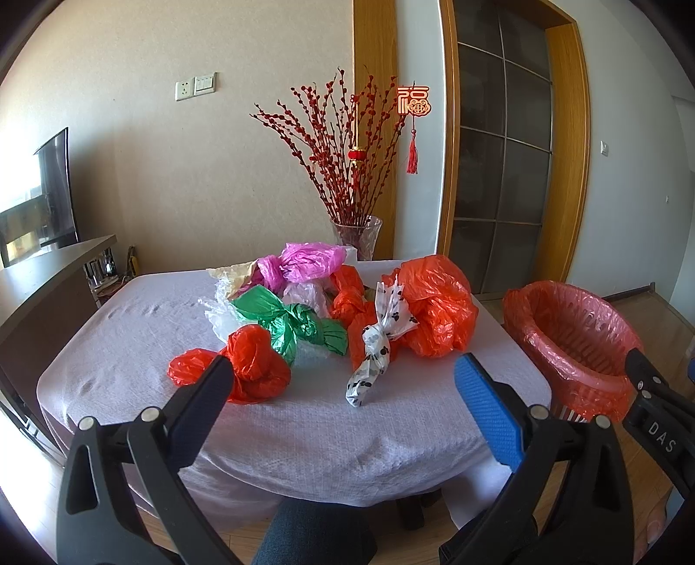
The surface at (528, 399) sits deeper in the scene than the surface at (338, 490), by 3.5 cm.
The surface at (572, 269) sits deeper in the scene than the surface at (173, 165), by 47.1 cm.
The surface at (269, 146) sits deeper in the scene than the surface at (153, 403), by 63.4 cm.
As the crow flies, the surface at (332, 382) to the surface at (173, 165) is 101.6 cm.
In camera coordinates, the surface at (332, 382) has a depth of 25.8 cm.
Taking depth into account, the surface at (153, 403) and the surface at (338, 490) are 20.0 cm apart.
